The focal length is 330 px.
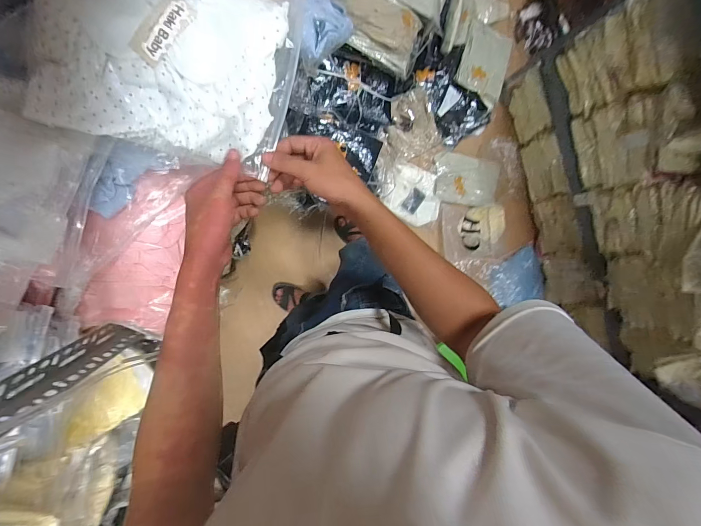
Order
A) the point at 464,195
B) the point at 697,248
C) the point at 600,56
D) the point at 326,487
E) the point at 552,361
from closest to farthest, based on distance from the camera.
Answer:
1. the point at 326,487
2. the point at 552,361
3. the point at 697,248
4. the point at 600,56
5. the point at 464,195

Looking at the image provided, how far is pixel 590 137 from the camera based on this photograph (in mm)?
1023

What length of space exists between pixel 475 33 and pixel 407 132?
1.357 ft

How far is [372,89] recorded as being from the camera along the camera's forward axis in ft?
3.321

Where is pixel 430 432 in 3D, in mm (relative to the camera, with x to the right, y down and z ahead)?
(52, 111, 217)

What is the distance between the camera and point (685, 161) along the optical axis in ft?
2.529

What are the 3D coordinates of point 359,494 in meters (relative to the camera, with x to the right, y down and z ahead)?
(0.006, 0.146, 0.209)

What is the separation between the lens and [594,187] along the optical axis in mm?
1078

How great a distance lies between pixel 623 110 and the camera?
904mm

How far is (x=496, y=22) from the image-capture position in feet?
4.325

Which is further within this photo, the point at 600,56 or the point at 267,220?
the point at 267,220

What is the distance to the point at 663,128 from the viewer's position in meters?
0.797

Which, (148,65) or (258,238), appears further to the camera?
(258,238)

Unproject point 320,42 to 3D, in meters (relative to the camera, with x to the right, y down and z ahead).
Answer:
(-0.048, -0.360, 0.544)

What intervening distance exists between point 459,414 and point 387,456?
2.21 inches

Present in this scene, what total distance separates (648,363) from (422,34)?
1255 mm

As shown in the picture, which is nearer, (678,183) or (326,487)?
(326,487)

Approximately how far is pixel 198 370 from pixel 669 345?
1.211 m

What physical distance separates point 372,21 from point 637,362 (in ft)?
4.482

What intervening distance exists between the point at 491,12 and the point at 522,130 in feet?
1.520

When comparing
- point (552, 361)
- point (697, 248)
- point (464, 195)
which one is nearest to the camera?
point (552, 361)

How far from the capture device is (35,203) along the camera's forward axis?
1.385ft

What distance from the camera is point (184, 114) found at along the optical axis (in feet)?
1.455
